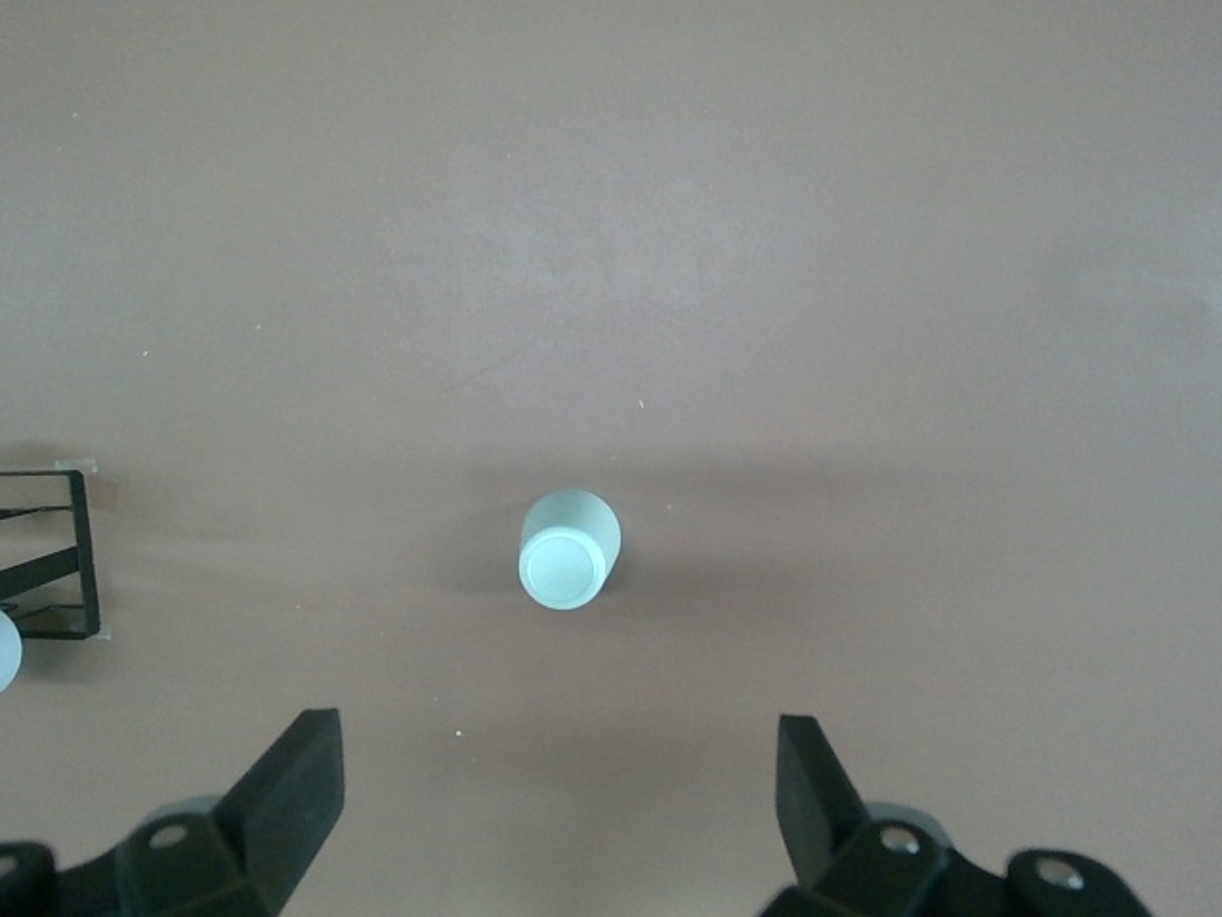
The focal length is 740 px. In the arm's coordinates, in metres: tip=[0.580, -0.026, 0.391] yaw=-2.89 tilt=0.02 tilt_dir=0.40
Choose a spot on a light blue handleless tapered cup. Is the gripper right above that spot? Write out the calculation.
Light blue handleless tapered cup: pixel (569, 530)
Where the gripper would land: (608, 478)
Error right in the picture ≈ -0.023 m
Error up in the picture ≈ -0.021 m
Picture right, in the arm's axes = (cos(yaw), sin(yaw)) = (cos(-2.89), sin(-2.89)) = (-0.969, -0.249)
Picture up, in the arm's axes = (-sin(yaw), cos(yaw)) = (0.249, -0.969)
Move = error right * picture right + error up * picture up = -0.023 * (-0.969, -0.249) + (-0.021) * (0.249, -0.969) = (0.017, 0.026) m
Goal = tip + move = (0.580, -0.026) + (0.017, 0.026) = (0.597, 0.000) m
Distance to move = sqrt(0.017^2 + 0.026^2) = 0.031 m
Lined up (within 0.02 m)? 0.031 >= 0.02, so no
